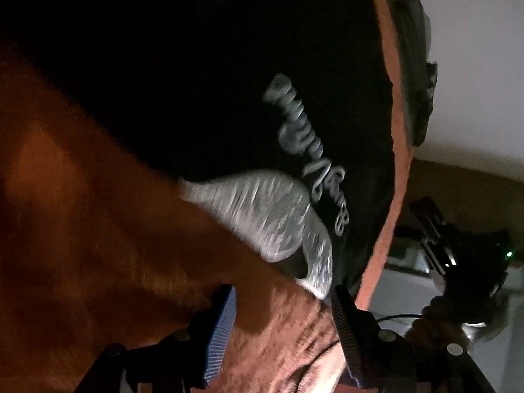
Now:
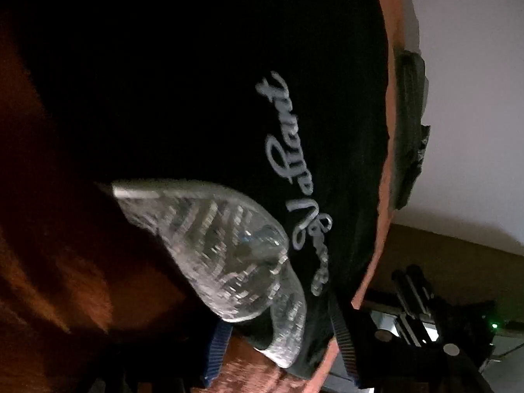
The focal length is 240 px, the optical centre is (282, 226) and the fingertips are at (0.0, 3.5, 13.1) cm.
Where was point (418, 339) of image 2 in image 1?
[441, 263]
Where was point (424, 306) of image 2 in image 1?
[440, 233]
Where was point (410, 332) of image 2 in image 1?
[433, 256]
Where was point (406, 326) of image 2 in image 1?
[429, 251]
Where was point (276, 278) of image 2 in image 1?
[304, 223]
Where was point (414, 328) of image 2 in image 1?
[436, 253]
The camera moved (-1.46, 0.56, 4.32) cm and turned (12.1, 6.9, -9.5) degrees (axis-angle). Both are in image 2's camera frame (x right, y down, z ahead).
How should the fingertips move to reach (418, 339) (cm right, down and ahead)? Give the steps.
Same point in image 1: (441, 263)
Lens distortion: too large to triangulate
Depth ≈ 24.6 cm
Right of the camera ≈ 17.4 cm
Down from the camera ≈ 14.4 cm
From the fingertips = (right, down, depth) - fingertips = (17.4, 14.4, 24.6) - (0.0, 3.5, 13.1) = (17.4, 10.9, 11.5) cm
Between the fingers? no
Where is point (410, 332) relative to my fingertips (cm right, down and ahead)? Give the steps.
Same point in image 1: (433, 256)
Lens distortion: too large to triangulate
Depth ≈ 26.3 cm
Right of the camera ≈ 16.9 cm
Down from the camera ≈ 14.0 cm
From the fingertips = (right, down, depth) - fingertips = (16.9, 14.0, 26.3) - (0.0, 3.5, 13.1) = (16.9, 10.5, 13.2) cm
Between the fingers? no
